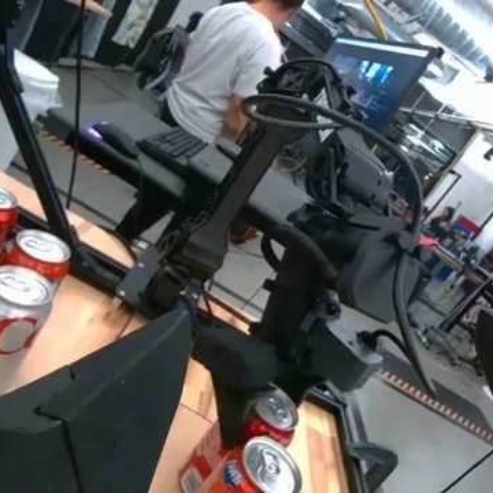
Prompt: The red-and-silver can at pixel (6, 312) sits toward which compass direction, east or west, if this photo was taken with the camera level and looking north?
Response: West

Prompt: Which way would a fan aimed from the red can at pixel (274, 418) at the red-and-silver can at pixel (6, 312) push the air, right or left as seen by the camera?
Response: Left

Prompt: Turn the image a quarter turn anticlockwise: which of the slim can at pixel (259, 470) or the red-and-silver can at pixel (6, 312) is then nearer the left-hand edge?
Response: The red-and-silver can

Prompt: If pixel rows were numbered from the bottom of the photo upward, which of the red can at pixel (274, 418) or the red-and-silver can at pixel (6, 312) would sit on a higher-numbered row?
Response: The red-and-silver can

